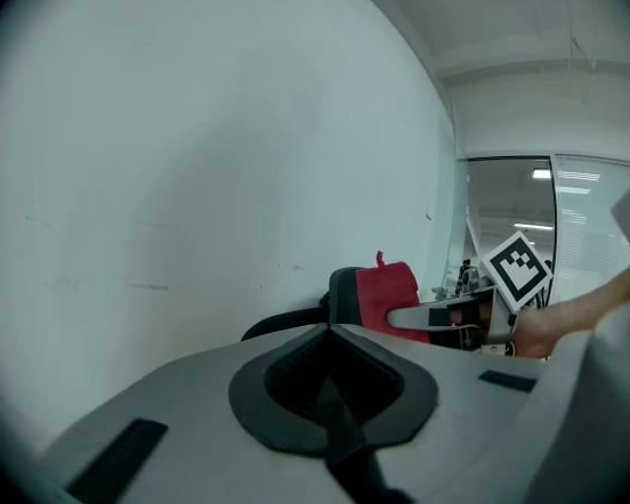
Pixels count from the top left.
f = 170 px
- the spot at pixel (x=445, y=217) depth (from camera): 1037 millimetres
- sensor-to-spot at pixel (x=412, y=139) distance: 649 millimetres
- the spot at pixel (x=267, y=270) depth estimate: 348 millimetres
- nearest pick (the spot at pixel (x=437, y=153), the spot at pixel (x=224, y=278)): the spot at pixel (x=224, y=278)
